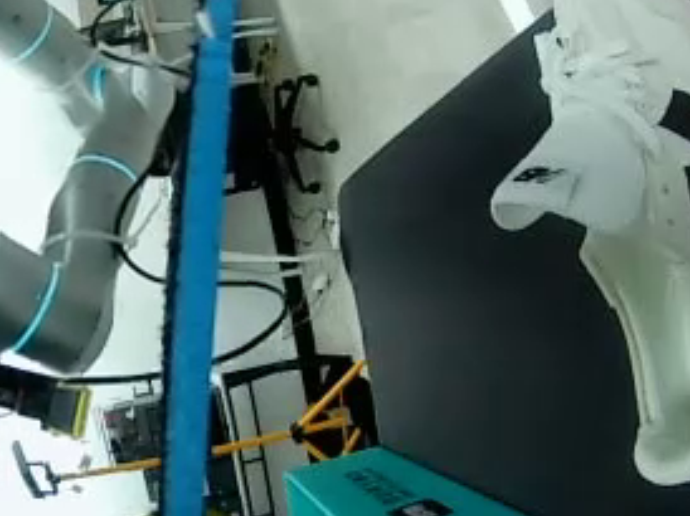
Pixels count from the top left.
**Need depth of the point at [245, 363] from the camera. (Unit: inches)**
About 129.0 inches

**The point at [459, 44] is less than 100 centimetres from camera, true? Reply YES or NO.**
NO

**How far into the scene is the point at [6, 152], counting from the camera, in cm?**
About 285.9 centimetres

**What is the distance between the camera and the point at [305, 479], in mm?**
About 679 millimetres

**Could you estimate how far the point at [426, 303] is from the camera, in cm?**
About 62.8 centimetres

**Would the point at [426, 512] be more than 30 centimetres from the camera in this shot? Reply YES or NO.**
YES

